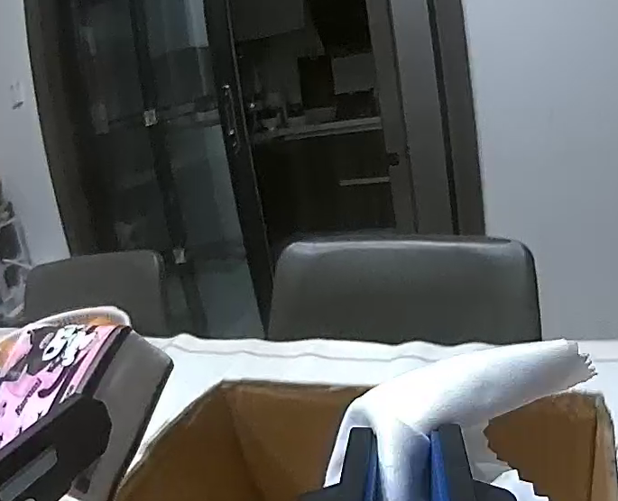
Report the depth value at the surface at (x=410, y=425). Estimated at 12.3 centimetres.
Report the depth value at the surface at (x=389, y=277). Estimated at 70.5 centimetres.
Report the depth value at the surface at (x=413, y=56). Estimated at 147.0 centimetres.
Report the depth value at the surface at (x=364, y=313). Estimated at 71.4 centimetres.
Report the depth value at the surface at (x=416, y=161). Estimated at 159.0 centimetres.
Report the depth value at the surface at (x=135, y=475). Estimated at 26.2 centimetres.
